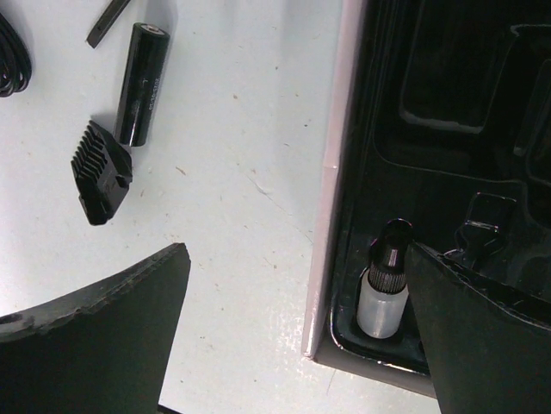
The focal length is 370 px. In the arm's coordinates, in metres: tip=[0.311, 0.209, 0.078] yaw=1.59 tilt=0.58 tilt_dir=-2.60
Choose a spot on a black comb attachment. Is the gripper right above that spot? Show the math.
Black comb attachment: pixel (102, 161)
Going straight down, the gripper lands at: (333, 197)
Error right in the picture ~ -0.149 m
Error up in the picture ~ 0.012 m
Picture right, in the arm's axes = (cos(yaw), sin(yaw)) = (cos(1.59), sin(1.59)) = (-0.019, 1.000)
Picture up, in the arm's axes = (-sin(yaw), cos(yaw)) = (-1.000, -0.019)
Move = error right * picture right + error up * picture up = -0.149 * (-0.019, 1.000) + 0.012 * (-1.000, -0.019) = (-0.009, -0.149) m
New position = tip + move = (0.311, 0.209) + (-0.009, -0.149) = (0.302, 0.060) m
Distance to move = sqrt((-0.009)**2 + (-0.149)**2) = 0.149 m
Lined up (within 0.02 m)? 0.149 >= 0.02, so no
